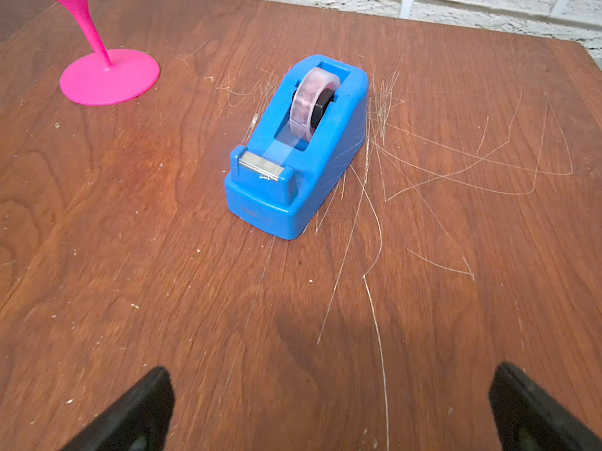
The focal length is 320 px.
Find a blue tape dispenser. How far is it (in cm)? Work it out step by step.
Location: (306, 141)
Opposite edges: (246, 221), (354, 67)
Apparent size = sqrt((354 - 246)^2 + (221 - 67)^2) = 188 px
True size ≈ 11.3 cm
Distance from the camera = focal length * true size / apparent size = 320 * 11.3 / 188 = 19.2 cm
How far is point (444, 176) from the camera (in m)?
0.227
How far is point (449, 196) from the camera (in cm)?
21.7
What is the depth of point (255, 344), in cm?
15.5
